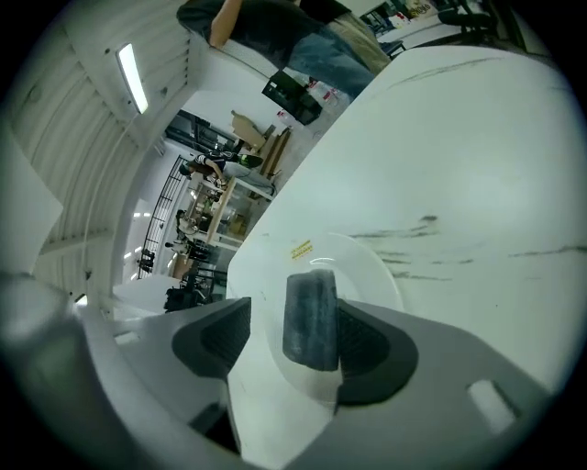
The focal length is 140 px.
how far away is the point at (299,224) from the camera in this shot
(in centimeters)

Around 19.3 cm.

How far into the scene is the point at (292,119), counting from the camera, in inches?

95.5 in.

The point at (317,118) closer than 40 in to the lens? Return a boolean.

False

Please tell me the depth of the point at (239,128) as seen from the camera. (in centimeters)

347.8 cm.

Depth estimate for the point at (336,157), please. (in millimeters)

Around 175 mm.

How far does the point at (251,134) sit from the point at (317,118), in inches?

roughly 91.5 in

